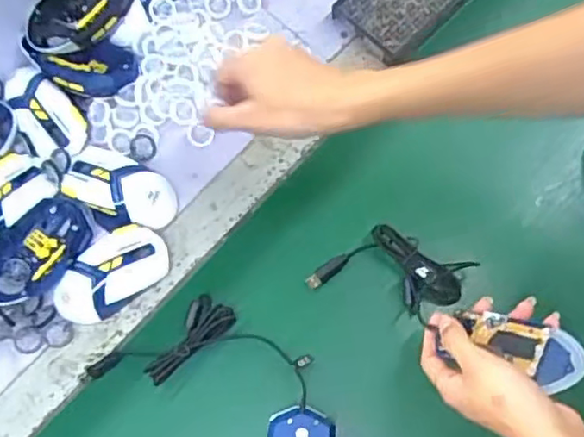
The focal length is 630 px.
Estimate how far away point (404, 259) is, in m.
0.597
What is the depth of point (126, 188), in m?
0.625
